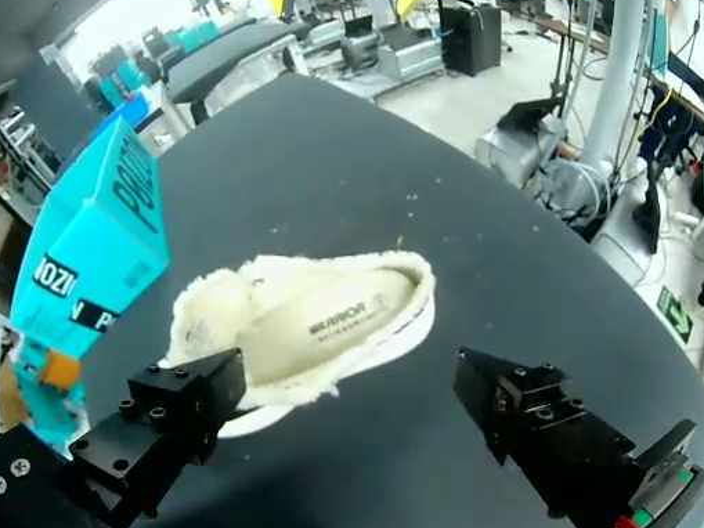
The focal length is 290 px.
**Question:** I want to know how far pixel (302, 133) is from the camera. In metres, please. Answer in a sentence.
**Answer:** The z-distance from the camera to pixel (302, 133) is 0.437 metres.

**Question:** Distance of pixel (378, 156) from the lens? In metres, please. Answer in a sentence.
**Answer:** The camera is separated from pixel (378, 156) by 0.364 metres.

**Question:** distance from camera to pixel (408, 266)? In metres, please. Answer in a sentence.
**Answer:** Pixel (408, 266) appears at a camera distance of 0.228 metres.

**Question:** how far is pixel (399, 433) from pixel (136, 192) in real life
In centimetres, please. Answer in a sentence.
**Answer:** Pixel (399, 433) lies at a distance from pixel (136, 192) of about 46.8 centimetres.

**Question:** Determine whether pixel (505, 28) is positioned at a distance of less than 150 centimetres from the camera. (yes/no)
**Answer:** no

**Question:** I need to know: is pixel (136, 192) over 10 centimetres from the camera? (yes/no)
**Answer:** yes

